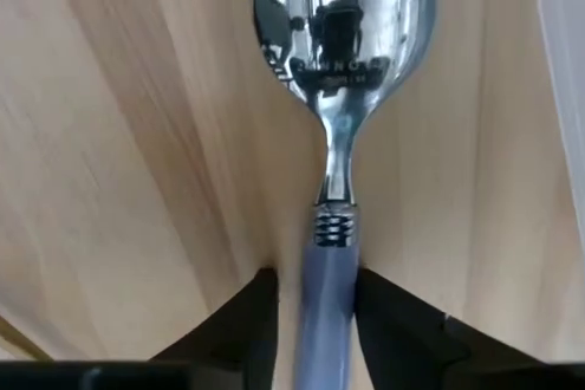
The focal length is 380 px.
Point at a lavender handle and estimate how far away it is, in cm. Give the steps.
Location: (329, 275)
Opposite edges: (300, 333), (349, 336)
Apparent span = sqrt((349 - 300)^2 + (336 - 333)^2) = 49 px
Actual span: about 1.2 cm
Depth = focal length * actual span / apparent span = 380 * 1.2 / 49 = 9.3 cm
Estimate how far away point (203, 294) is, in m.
0.10
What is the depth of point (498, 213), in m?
0.09
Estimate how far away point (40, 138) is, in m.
0.08
